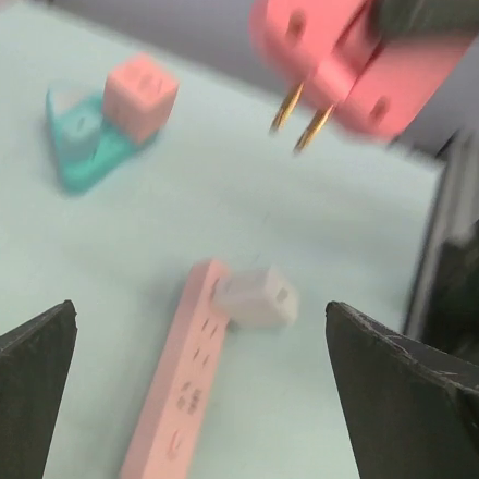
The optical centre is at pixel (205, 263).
[request] Please determine the vector pointing from the gripper's fingertips to the pink power strip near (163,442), with components in millimeters along the camera axes (x right, y down, z forward).
[reply] (-29, 114, 163)
[request] what's the x/y/z offset of the red-pink plug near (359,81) from the fingertips in millimeters? camera axes: x right, y down, z forward
[reply] (52, -77, -12)
[request] In millimeters, what is the displacement from the camera's optical center to the brass prong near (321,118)? Use the axes x right, y down, z forward.
[reply] (41, -51, 150)
